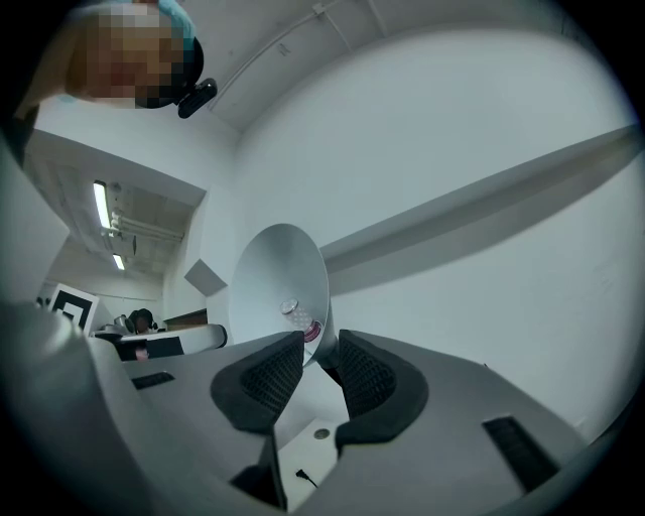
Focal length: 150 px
* **the spot at pixel (315, 213) z distance from camera:** 52.5 centimetres
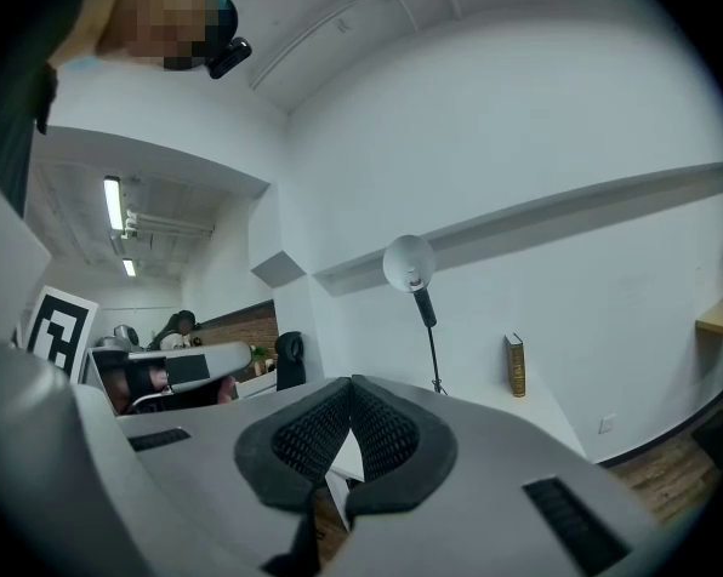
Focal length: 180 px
* **the spot at pixel (442, 188) z distance from camera:** 70.5 centimetres
